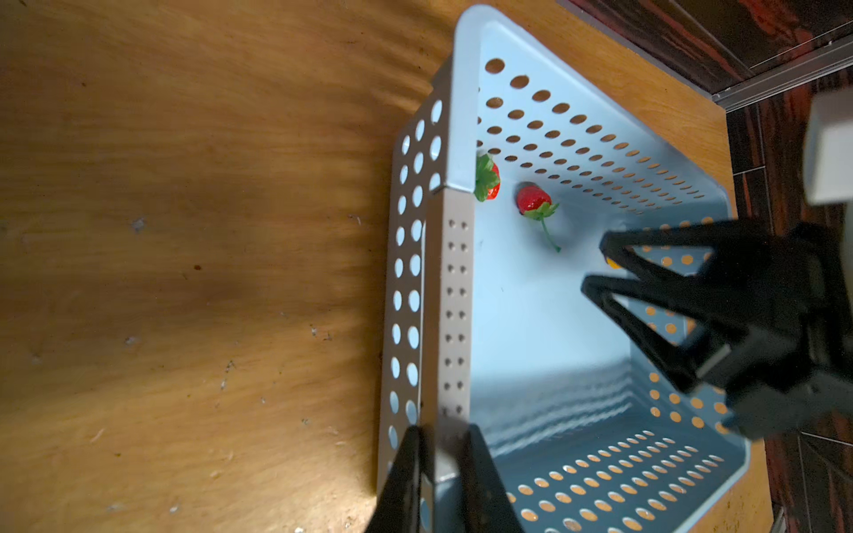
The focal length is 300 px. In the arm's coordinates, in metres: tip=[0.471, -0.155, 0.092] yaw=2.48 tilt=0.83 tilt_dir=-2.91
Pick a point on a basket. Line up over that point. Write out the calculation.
Basket: at (614, 454)
Where the gripper would land: (431, 435)
Offset right in the picture ≈ 0.186 m
Offset up in the picture ≈ -0.060 m
Picture right, in the arm's axes = (cos(yaw), sin(yaw)) = (cos(2.48), sin(2.48)) = (-0.789, 0.614)
Picture up, in the arm's axes = (-sin(yaw), cos(yaw)) = (-0.614, -0.789)
Move = offset right × picture right + offset up × picture up = 0.186 × (-0.789, 0.614) + (-0.060) × (-0.614, -0.789) = (-0.110, 0.162) m
Goal = tip + move = (0.471, -0.155) + (-0.110, 0.162) = (0.361, 0.007) m
Length of the move = √((-0.110)² + 0.162²) = 0.196 m
Lined up to begin with (within 0.02 m)? 0.196 ≥ 0.02, so no
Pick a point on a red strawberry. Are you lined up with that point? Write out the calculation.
Red strawberry: at (487, 182)
Where the gripper would land: (431, 435)
Offset right in the picture ≈ 0.069 m
Offset up in the picture ≈ 0.110 m
Picture right, in the arm's axes = (cos(yaw), sin(yaw)) = (cos(2.48), sin(2.48)) = (-0.789, 0.614)
Picture up, in the arm's axes = (-sin(yaw), cos(yaw)) = (-0.614, -0.789)
Move = offset right × picture right + offset up × picture up = 0.069 × (-0.789, 0.614) + 0.110 × (-0.614, -0.789) = (-0.122, -0.044) m
Goal = tip + move = (0.471, -0.155) + (-0.122, -0.044) = (0.349, -0.199) m
Length of the move = √((-0.122)² + (-0.044)²) = 0.130 m
Lined up (within 0.02 m)? 0.130 ≥ 0.02, so no
